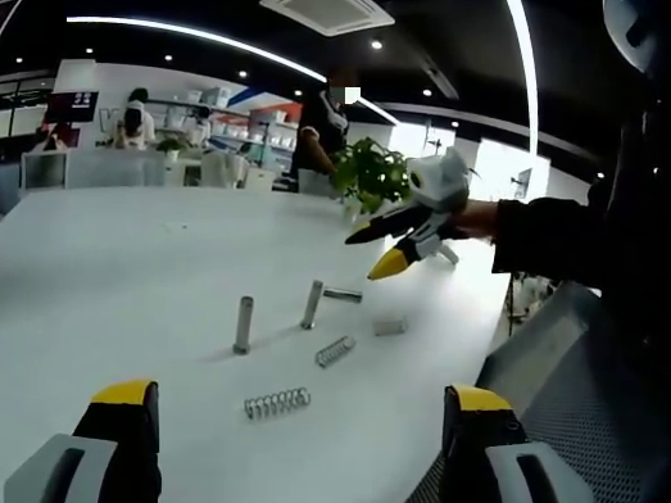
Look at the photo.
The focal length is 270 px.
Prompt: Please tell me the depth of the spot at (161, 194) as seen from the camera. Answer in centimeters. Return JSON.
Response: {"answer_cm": 81.9}

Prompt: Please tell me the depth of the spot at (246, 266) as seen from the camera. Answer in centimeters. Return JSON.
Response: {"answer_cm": 43.0}

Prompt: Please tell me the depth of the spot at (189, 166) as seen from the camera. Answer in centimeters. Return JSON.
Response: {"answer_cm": 252.4}

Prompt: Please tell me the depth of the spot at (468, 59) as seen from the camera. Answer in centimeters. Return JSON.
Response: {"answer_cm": 252.1}

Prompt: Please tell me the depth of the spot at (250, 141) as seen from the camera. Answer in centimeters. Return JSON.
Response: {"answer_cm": 394.8}

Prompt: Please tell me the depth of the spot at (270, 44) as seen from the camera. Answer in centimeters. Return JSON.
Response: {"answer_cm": 313.9}

